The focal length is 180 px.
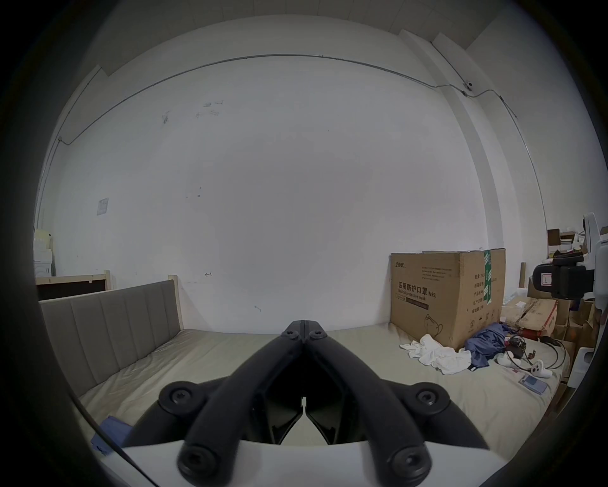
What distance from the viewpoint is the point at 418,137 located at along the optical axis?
1.264 m

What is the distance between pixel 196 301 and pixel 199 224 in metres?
0.540

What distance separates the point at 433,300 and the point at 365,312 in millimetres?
518

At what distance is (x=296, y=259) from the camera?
1140 mm

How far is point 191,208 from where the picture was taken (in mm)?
1104

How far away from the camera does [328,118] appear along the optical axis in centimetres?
121.6

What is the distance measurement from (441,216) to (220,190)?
69.35 inches

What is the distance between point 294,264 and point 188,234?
2.559 feet

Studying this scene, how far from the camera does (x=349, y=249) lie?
1.169 meters

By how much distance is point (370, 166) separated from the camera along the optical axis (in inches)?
47.77

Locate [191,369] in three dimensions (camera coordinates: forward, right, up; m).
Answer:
(0.572, -0.507, -0.562)

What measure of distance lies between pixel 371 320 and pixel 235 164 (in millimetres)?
1483

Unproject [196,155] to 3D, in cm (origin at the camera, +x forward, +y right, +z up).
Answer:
(112.7, -84.5, 68.9)

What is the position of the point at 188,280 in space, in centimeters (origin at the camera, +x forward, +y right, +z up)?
(107.3, -81.4, -25.6)

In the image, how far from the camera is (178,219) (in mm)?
1092

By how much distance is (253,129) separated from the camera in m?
1.171

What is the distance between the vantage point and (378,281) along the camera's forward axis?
117.3 centimetres

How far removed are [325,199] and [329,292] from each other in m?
0.613

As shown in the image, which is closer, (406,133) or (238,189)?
(238,189)

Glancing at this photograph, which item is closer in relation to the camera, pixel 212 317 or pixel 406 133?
pixel 212 317
